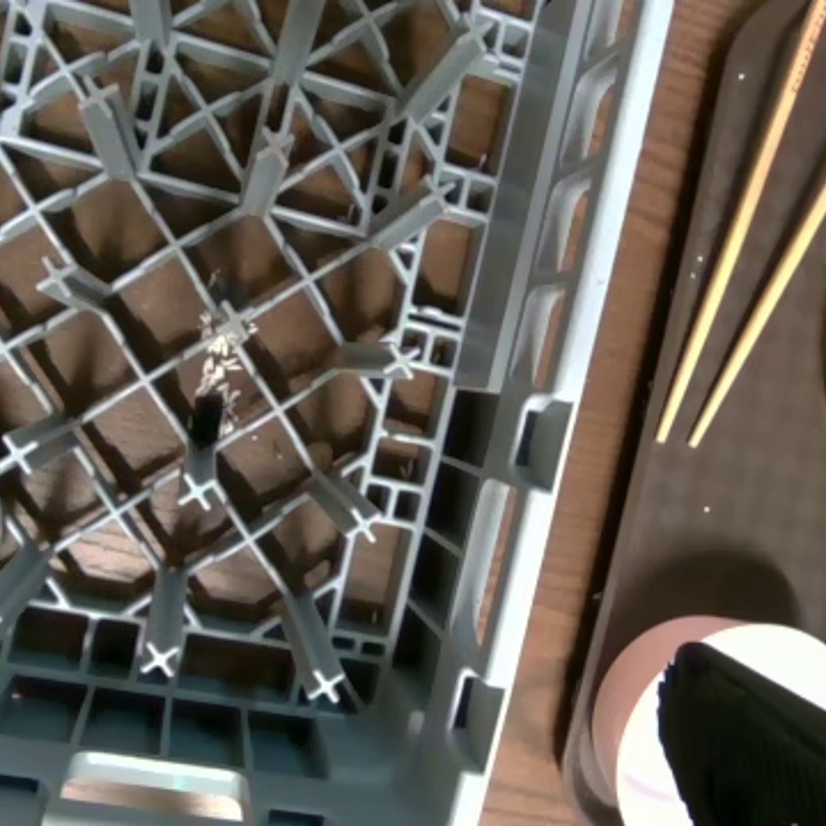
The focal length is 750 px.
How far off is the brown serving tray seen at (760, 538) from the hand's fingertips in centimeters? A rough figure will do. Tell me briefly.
That's about 34 centimeters.
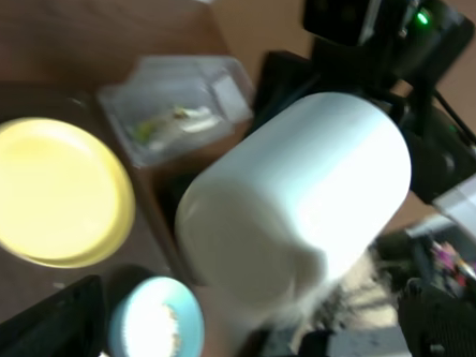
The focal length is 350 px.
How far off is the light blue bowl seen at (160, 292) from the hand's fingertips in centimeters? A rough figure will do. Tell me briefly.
That's about 41 centimeters.
